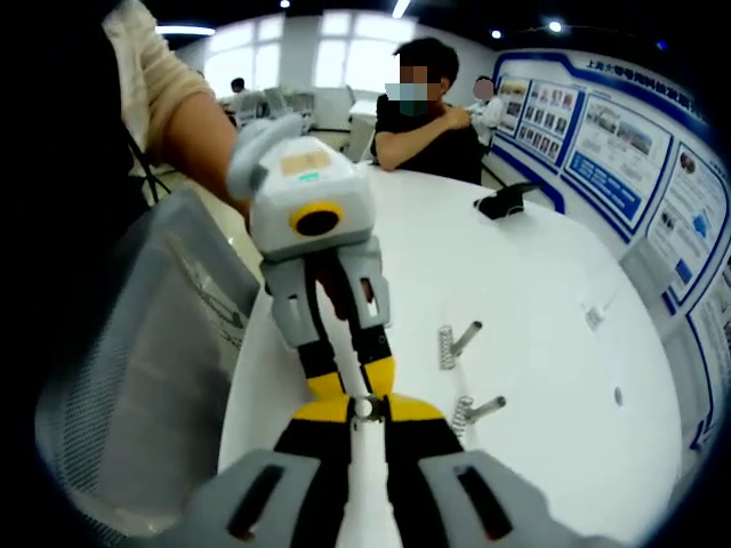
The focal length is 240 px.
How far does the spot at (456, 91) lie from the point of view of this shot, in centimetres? 294.7 centimetres
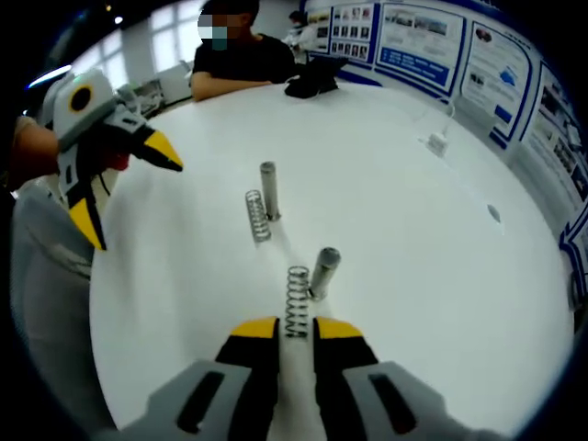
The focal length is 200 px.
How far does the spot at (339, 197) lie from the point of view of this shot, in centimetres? 20.0 centimetres
